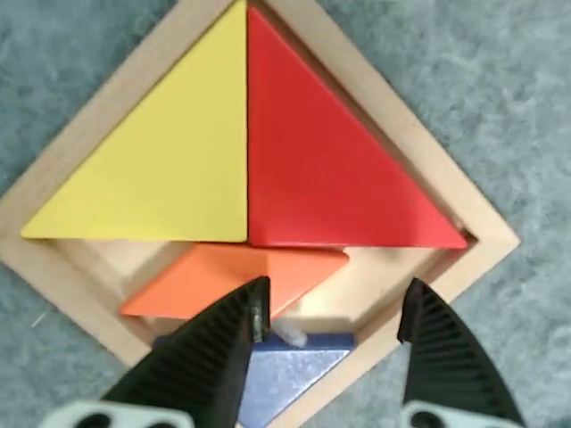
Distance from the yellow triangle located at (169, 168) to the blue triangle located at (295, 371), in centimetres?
8 centimetres
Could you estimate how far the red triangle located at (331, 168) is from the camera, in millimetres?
119 millimetres
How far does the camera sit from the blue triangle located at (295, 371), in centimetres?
13 centimetres
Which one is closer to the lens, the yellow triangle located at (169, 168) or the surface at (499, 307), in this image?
the yellow triangle located at (169, 168)
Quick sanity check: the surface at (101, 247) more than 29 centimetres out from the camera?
no
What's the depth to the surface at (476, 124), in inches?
5 inches
